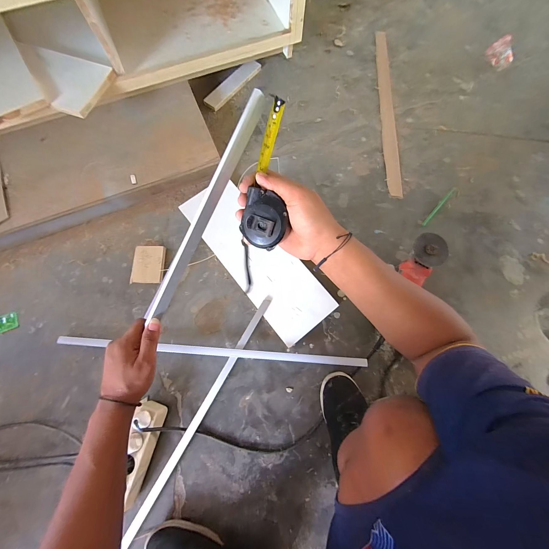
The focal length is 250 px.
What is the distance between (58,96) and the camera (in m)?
0.610

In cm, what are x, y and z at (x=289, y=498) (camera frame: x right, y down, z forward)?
(3.5, 49.9, 54.3)

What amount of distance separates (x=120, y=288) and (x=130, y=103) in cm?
54.2

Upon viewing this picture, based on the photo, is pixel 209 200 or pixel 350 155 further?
pixel 350 155

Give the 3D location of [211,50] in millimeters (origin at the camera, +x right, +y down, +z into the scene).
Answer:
(-179, -641, 712)

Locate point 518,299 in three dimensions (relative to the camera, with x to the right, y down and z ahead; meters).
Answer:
(0.673, 0.069, 0.667)

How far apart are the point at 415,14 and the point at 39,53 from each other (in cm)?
125.4

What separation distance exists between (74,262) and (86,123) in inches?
15.42

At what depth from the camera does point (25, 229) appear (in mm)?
661

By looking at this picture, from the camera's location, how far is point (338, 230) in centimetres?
29.2

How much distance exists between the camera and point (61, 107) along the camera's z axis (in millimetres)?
612

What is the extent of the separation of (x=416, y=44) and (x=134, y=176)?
1099 millimetres

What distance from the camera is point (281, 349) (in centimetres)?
62.3

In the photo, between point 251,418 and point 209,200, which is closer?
point 209,200

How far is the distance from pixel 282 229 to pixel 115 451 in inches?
13.31

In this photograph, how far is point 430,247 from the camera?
0.611m

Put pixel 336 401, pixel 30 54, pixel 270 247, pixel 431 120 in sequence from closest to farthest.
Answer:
pixel 270 247, pixel 336 401, pixel 30 54, pixel 431 120

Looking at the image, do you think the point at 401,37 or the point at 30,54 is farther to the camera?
the point at 401,37

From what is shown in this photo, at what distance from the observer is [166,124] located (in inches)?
28.42

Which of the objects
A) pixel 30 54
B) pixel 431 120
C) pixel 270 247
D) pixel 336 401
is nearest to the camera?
pixel 270 247

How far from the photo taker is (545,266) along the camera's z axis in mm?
690

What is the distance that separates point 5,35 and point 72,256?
62.9 centimetres

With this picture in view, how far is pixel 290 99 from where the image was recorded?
0.861m
